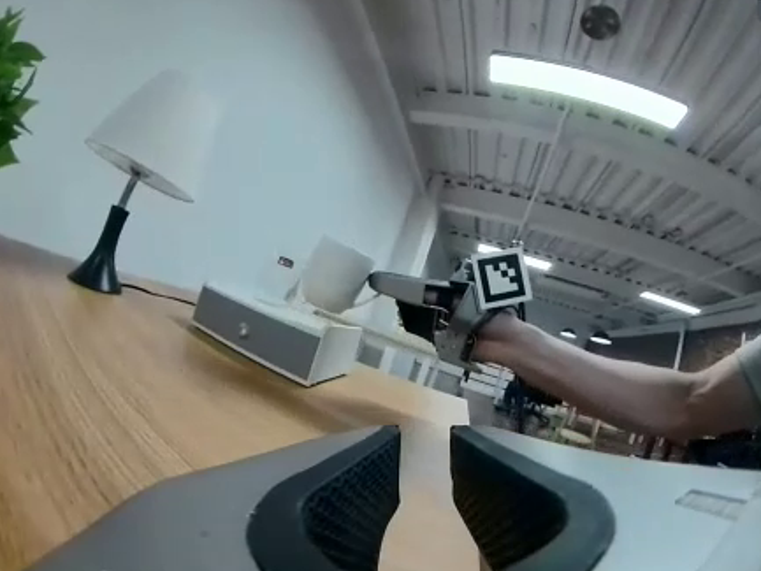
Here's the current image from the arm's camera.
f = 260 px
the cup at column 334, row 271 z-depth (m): 0.307
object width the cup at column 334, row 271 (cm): 7.5
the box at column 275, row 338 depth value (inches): 12.9
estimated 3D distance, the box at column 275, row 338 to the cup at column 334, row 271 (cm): 12.7
